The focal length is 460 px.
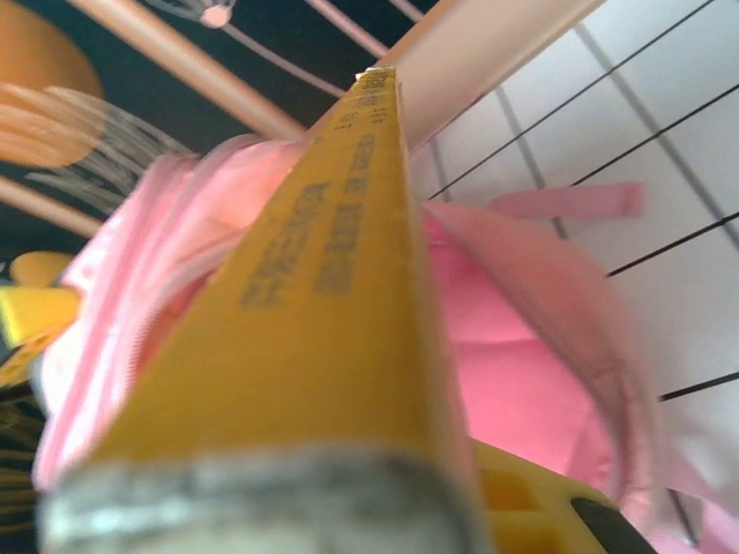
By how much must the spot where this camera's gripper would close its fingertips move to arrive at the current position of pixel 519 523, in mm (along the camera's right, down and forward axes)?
(17, -4, -36)

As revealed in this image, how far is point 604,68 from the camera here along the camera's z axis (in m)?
0.439

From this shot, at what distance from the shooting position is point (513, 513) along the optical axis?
0.194ft

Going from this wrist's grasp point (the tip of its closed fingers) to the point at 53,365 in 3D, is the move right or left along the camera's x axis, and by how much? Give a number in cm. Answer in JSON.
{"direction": "left", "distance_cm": 18.6}

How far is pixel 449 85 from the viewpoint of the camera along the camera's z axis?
0.565m

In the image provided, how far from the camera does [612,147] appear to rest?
397mm

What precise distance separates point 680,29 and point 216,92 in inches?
19.38

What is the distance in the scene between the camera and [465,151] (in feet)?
1.766

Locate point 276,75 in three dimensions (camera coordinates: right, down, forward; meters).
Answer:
(-0.112, -0.250, 0.551)

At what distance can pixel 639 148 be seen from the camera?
1.245 feet

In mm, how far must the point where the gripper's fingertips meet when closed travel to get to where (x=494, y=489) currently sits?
33

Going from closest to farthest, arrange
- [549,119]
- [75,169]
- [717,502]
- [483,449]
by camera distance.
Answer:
[483,449]
[717,502]
[549,119]
[75,169]

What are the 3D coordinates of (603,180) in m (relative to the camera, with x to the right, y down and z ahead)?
(0.202, -0.088, 0.392)

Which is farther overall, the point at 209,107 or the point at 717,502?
the point at 209,107

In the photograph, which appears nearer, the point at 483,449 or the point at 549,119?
the point at 483,449

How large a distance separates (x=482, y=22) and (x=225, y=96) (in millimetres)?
318

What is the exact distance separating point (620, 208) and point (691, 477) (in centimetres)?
20.4

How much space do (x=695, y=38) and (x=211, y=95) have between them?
0.507 metres

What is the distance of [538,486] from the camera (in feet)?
0.214

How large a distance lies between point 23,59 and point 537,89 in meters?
0.580

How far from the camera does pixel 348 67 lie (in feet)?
1.800

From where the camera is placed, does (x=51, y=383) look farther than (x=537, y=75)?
No

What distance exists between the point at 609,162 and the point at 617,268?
10.4cm

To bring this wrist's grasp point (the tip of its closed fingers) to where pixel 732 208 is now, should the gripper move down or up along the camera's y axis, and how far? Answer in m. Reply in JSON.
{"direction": "up", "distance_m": 0.085}

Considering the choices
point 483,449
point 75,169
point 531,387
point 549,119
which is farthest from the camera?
point 75,169

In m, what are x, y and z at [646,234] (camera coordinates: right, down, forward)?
(0.212, -0.036, 0.346)

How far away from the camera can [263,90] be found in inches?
22.22
